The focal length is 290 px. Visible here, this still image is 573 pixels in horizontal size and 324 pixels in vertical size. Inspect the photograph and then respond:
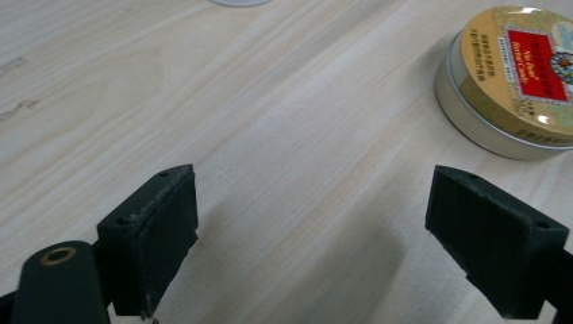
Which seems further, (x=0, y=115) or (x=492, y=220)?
(x=0, y=115)

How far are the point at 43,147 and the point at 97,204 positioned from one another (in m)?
0.04

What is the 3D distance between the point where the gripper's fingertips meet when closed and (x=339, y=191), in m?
0.01

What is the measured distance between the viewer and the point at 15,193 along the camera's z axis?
0.11 metres

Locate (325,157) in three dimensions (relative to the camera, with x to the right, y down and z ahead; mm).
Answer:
(16, -2, 125)

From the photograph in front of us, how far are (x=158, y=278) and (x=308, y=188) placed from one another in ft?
0.22

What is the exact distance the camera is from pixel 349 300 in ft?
0.34

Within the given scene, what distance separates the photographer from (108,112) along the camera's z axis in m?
0.13

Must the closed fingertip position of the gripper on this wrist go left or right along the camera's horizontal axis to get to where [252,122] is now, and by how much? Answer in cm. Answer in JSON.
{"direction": "left", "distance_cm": 2.5}

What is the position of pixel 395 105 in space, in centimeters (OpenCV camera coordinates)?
(5.1, -2.6, 13.7)

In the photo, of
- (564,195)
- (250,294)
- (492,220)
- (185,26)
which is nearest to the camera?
(492,220)

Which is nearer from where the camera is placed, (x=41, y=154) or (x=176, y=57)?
(x=41, y=154)

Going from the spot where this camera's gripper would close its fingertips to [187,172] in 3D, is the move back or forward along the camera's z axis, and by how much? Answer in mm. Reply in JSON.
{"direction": "back", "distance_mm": 29}

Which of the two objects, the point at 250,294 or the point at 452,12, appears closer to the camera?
the point at 250,294

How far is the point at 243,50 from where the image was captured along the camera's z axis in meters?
0.15

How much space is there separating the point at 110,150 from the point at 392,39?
147 millimetres

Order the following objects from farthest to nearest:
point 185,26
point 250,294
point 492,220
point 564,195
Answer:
1. point 185,26
2. point 564,195
3. point 250,294
4. point 492,220

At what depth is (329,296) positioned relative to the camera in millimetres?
103

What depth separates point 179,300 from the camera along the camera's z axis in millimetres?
100

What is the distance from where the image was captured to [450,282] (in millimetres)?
106

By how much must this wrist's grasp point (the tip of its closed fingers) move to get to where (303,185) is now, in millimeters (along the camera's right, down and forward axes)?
(-3, 2, 6)

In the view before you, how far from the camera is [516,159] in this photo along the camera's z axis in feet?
0.42

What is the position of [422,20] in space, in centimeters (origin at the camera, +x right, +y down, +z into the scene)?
(7.6, -7.9, 16.2)

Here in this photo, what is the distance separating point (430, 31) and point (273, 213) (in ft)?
0.43

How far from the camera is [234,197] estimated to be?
11.6 cm

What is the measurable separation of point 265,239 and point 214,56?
93 millimetres

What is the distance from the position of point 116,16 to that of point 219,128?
8.9 cm
